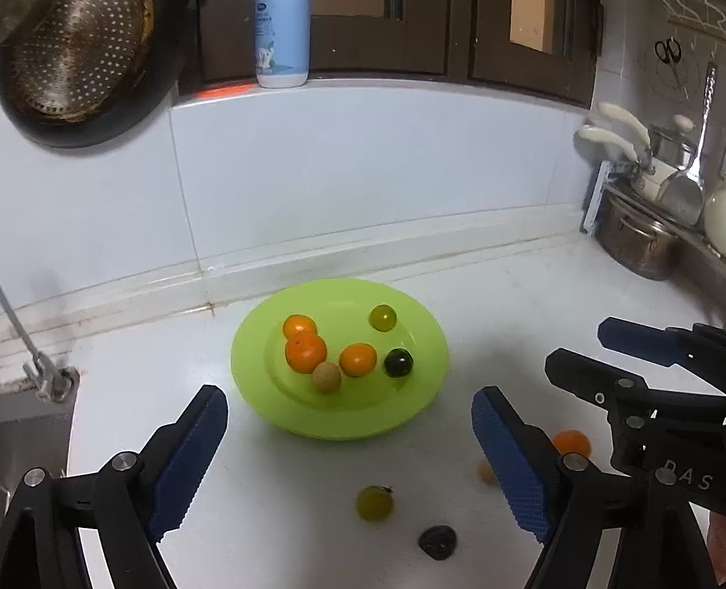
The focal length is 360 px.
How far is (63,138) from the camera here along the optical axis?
0.742ft

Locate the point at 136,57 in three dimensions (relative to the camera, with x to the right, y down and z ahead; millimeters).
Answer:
(-193, -207, 208)

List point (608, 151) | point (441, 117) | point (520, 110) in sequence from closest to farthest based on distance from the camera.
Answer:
point (441, 117) → point (520, 110) → point (608, 151)

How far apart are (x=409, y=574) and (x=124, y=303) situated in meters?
0.422

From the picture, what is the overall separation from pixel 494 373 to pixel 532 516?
0.310 metres

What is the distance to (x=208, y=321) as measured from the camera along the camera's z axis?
0.403 m

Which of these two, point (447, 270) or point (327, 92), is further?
point (447, 270)

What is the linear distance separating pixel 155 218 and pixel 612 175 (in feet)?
2.558

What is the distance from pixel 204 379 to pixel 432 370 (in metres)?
0.233

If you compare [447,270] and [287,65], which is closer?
[287,65]

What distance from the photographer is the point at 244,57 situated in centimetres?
33.1

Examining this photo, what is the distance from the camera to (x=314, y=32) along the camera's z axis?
1.136 ft

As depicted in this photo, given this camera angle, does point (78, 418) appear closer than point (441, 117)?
Yes

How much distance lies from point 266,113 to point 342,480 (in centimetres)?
36.0

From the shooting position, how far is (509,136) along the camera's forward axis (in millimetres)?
464

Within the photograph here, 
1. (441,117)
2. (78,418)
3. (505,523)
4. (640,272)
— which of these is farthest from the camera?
(640,272)

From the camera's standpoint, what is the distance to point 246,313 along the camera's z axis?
41.8 cm

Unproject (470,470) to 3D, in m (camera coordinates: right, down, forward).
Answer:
(0.093, 0.151, 0.266)

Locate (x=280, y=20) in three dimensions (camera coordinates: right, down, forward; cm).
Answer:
(-8.1, -28.1, 27.5)

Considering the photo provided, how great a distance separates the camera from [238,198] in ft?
1.227

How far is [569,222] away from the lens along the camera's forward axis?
0.623m

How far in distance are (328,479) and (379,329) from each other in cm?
17.8

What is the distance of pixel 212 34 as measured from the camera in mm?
299
